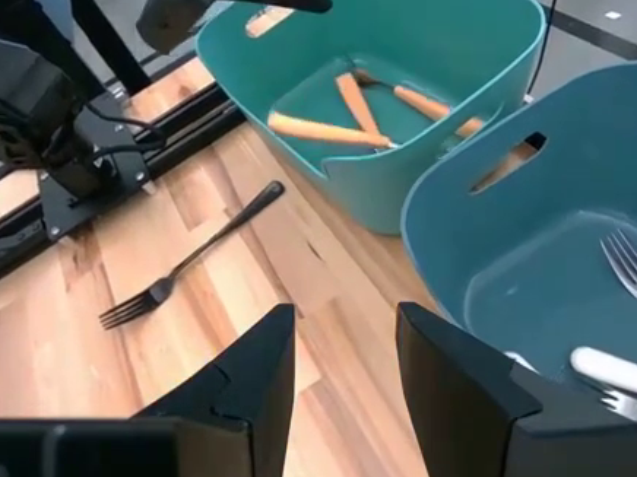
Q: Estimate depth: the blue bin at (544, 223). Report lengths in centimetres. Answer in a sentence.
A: The z-distance from the camera to the blue bin at (544, 223) is 34.4 centimetres.
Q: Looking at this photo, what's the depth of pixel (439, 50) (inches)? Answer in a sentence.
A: From the lens, pixel (439, 50) is about 17.0 inches away.
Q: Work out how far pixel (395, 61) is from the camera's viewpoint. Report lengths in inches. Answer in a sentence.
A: Measured from the camera, pixel (395, 61) is 19.4 inches away.
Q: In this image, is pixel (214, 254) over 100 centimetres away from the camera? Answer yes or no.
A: No
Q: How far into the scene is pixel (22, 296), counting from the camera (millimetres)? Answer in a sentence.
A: From where the picture was taken, pixel (22, 296) is about 487 millimetres away.
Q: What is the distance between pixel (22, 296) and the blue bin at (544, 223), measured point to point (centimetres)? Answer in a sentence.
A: Taking depth into account, pixel (22, 296) and the blue bin at (544, 223) are 50.0 centimetres apart.
